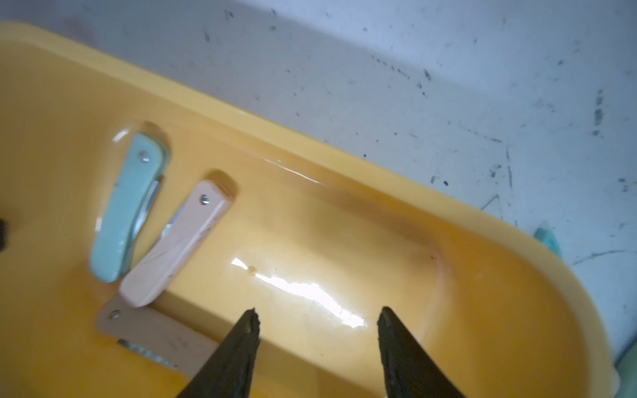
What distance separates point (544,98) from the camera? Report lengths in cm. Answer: 10.8cm.
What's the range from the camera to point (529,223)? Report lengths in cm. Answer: 11.7cm.
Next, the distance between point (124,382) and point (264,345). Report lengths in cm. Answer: 8.0cm.
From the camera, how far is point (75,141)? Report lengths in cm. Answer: 12.6cm.
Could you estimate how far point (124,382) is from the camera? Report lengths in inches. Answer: 5.1in.
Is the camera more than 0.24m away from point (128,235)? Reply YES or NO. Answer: NO.
